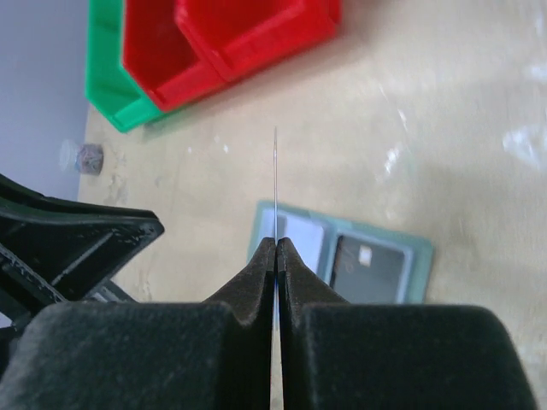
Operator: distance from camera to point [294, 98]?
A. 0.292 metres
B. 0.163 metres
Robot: A.
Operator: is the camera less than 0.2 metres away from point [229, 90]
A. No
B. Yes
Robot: A.
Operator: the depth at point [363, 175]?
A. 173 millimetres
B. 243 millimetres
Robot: B.
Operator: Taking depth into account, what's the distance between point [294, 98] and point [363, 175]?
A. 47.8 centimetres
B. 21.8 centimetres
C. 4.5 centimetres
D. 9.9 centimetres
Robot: D.
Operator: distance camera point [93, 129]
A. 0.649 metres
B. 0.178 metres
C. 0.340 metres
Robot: A.
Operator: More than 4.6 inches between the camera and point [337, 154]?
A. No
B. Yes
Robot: B.
